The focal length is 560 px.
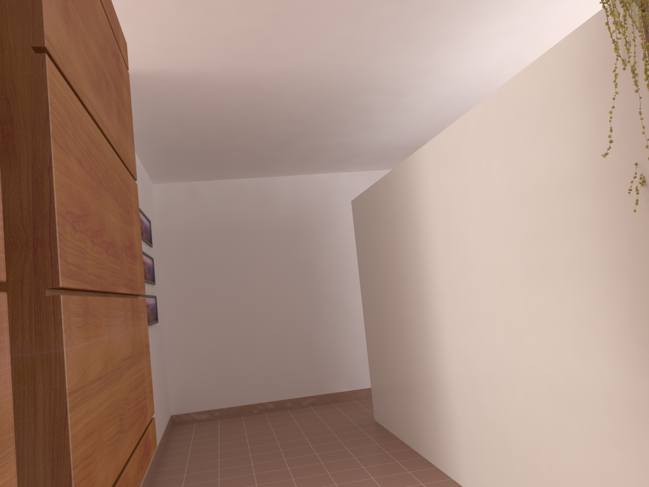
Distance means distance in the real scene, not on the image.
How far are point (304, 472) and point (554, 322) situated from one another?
2.26 m

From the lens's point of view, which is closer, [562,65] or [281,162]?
[562,65]

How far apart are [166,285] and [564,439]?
14.7 feet

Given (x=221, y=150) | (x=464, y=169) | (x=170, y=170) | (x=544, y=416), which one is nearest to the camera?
(x=544, y=416)

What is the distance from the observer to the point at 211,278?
5943mm

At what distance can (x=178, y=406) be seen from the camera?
18.9ft

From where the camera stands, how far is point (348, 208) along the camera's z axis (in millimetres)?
6298

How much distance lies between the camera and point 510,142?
7.90 feet

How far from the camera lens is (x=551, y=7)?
2.84 m

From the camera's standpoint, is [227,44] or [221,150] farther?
[221,150]

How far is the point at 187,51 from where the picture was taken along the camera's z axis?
2910mm

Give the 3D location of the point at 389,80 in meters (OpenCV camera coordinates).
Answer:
(0.42, -1.05, 3.62)

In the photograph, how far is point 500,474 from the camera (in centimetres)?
276

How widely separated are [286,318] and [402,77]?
3.21 m

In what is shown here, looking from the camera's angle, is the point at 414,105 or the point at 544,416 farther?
the point at 414,105

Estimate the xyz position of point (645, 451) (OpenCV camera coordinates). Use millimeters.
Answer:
(1015, 658, 1777)

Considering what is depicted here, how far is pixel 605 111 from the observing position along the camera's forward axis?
182 centimetres

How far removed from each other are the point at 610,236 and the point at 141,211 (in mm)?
3677

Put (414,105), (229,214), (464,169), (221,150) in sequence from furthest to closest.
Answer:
1. (229,214)
2. (221,150)
3. (414,105)
4. (464,169)

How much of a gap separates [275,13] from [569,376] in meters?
2.02

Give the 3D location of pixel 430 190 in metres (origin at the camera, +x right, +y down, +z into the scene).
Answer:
(0.63, -0.31, 3.33)

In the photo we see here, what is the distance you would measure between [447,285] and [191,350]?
347cm

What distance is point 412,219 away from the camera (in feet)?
12.0
